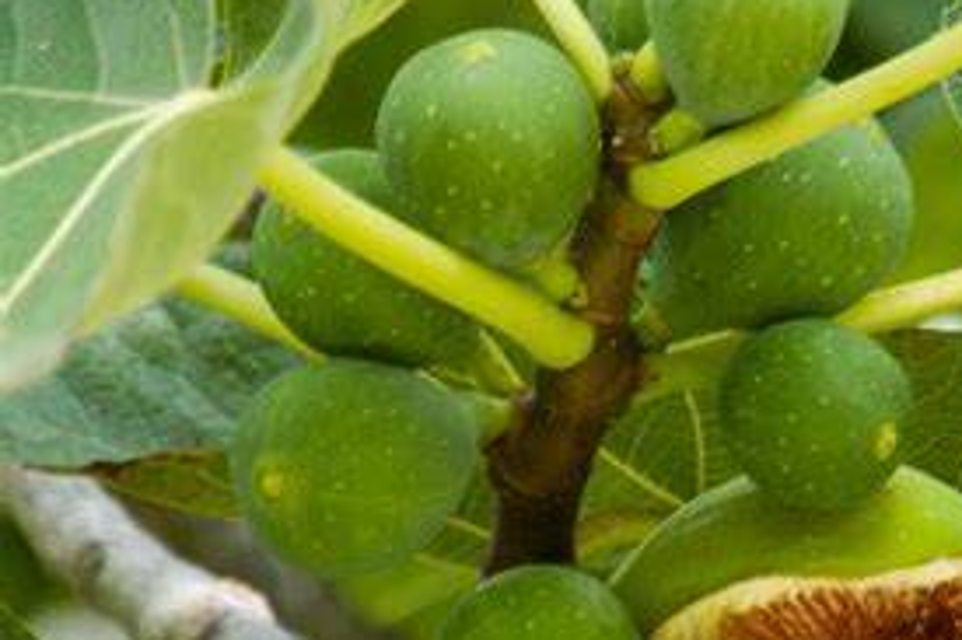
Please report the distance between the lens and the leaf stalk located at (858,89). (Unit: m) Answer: The camera is 0.535 m from the leaf stalk located at (858,89).
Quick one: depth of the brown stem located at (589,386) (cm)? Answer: About 57.1 cm.
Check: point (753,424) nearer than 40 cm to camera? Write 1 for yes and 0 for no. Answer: 0
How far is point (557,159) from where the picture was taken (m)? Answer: Approximately 0.535 m.
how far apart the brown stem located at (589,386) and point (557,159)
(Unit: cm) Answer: I'd say 4.4 cm.
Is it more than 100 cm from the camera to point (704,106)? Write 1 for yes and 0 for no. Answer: 0
